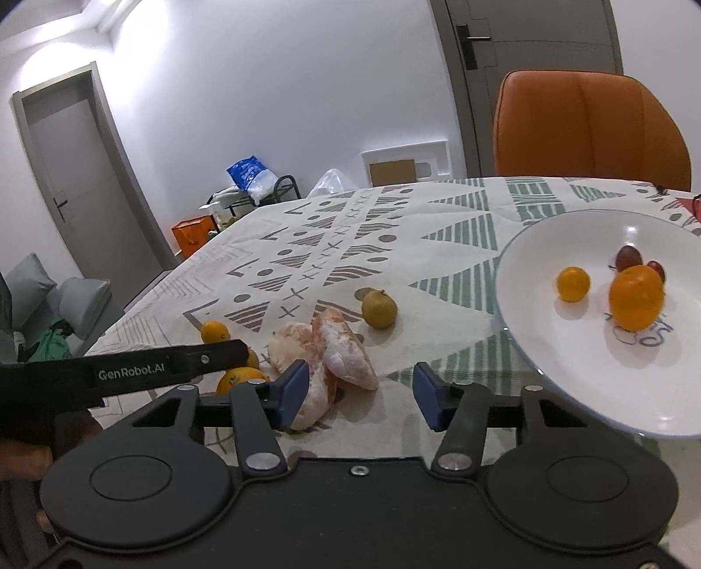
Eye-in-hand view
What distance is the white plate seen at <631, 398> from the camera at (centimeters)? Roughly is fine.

12 centimeters

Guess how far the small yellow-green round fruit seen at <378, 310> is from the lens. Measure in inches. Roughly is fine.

9 inches

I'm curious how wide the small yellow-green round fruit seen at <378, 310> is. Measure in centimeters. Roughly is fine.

3 centimeters

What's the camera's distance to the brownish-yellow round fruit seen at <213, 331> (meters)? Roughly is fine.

0.25 meters

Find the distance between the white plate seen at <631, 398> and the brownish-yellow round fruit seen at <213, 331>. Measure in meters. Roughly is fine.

0.29 meters

